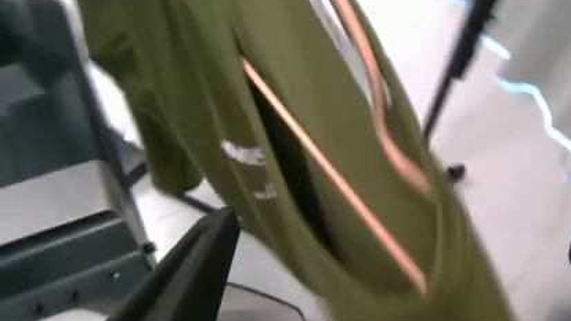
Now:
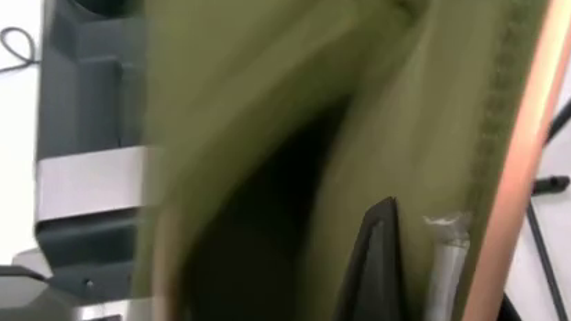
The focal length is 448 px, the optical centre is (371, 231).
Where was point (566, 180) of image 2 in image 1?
[461, 168]
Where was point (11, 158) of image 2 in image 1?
out of view
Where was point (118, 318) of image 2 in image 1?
out of view
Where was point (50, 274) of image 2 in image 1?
out of view
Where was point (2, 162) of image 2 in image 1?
out of view
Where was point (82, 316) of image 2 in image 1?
out of view
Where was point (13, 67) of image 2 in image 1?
out of view
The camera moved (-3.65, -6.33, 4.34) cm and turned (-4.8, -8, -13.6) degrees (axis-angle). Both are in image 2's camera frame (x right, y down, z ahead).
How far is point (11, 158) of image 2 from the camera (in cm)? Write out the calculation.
In image 1: out of view, so can't triangulate
Depth ≈ 104.9 cm
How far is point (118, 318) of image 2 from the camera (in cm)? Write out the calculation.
In image 1: out of view, so can't triangulate
Depth ≈ 31.3 cm
